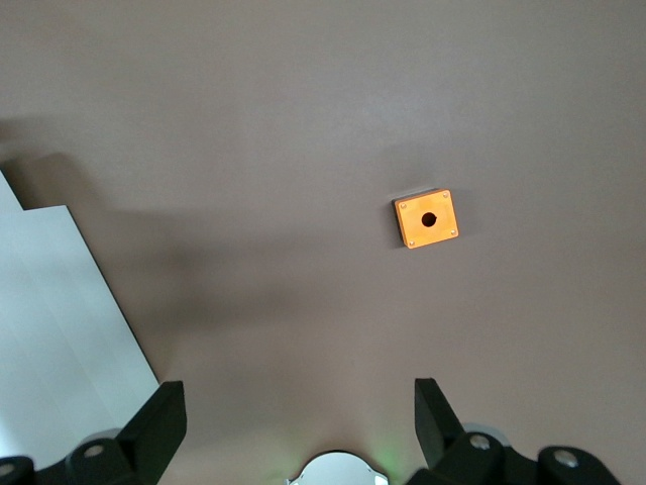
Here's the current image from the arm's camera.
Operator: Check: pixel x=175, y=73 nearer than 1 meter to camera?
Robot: Yep.
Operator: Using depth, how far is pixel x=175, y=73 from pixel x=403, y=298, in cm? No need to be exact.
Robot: 51 centimeters.
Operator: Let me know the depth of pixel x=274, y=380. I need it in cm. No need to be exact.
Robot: 69 centimeters.
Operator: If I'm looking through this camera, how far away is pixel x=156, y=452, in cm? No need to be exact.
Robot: 13 centimeters.
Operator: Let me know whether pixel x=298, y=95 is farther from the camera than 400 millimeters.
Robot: Yep.
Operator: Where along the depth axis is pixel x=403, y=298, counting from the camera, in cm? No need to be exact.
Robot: 66 centimeters.
